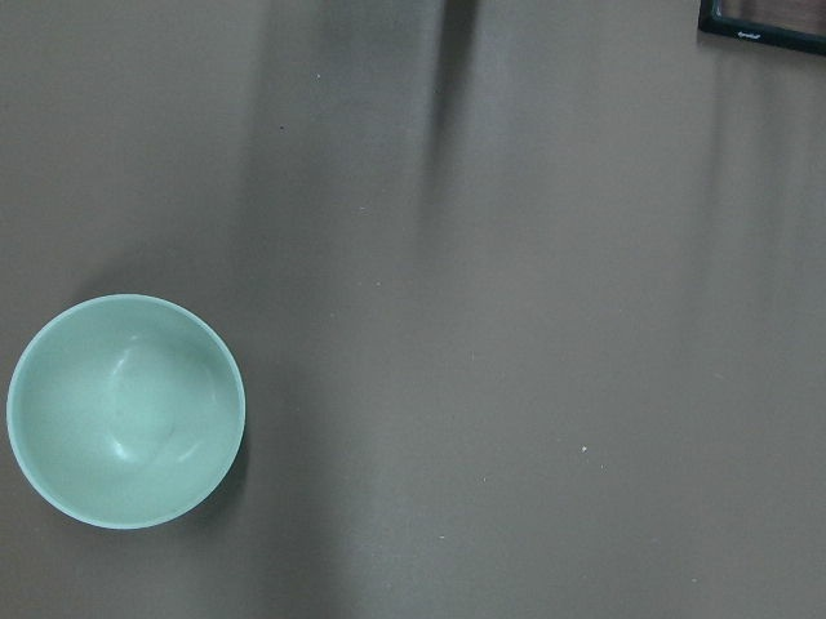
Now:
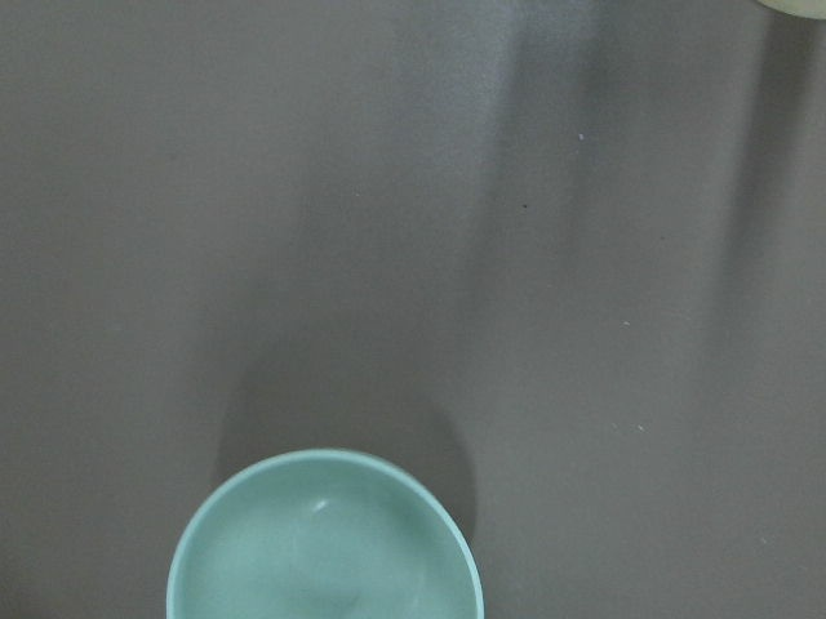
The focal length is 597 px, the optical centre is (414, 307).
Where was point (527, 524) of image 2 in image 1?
[300, 362]
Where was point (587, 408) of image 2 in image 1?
[338, 272]
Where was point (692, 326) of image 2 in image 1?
[408, 208]
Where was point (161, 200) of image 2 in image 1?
[1, 138]
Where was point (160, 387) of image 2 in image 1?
[7, 282]
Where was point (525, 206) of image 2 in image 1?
[282, 128]
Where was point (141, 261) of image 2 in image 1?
out of view
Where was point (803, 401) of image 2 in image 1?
[490, 256]
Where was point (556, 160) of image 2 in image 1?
[302, 94]
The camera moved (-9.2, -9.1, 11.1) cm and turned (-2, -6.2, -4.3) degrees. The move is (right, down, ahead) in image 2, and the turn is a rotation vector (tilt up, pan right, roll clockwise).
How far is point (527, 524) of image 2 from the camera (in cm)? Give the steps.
Same point in image 1: (300, 362)
Lens distortion: small
Corrected for the turn = (300, 362) rotated by (2, 6.2, 4.3) degrees = (363, 334)
Shift in y = 334 - 524 = -190 px
Pixels from centre = 334 - 307 = 27 px
Depth = (focal length * move down - pixels from centre * move ahead) / shift = (597 * (-9.1) - 27 * 11.1) / (-190) = (-5432.7 - 299.7) / (-190) = -5732.4 / (-190) = 30.2 cm
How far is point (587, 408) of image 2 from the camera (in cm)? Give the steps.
Same point in image 1: (338, 272)
Lens distortion: small
Corrected for the turn = (338, 272) rotated by (2, 6.2, 4.3) degrees = (406, 248)
Shift in x = 406 - 587 = -181 px
Pixels from centre = 406 - 414 = -8 px
Depth = (focal length * move right - pixels from centre * move ahead) / shift = (597 * (-9.2) - (-8) * 11.1) / (-181) = (-5492.4 - (-88.8)) / (-181) = -5403.6 / (-181) = 29.9 cm
